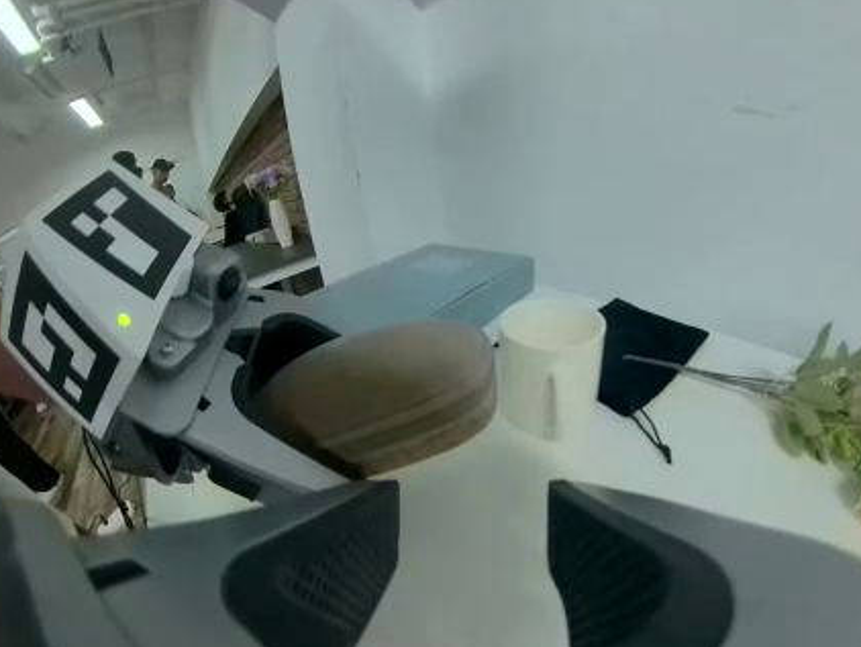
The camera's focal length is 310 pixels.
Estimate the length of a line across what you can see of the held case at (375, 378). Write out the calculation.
Physical span ~ 7.0 cm
Edge pixels: (360, 332), (405, 466)
Apparent span = sqrt((405 - 360)**2 + (466 - 332)**2) = 141 px
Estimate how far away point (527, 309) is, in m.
0.265
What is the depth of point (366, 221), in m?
0.568
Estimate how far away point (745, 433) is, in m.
0.217
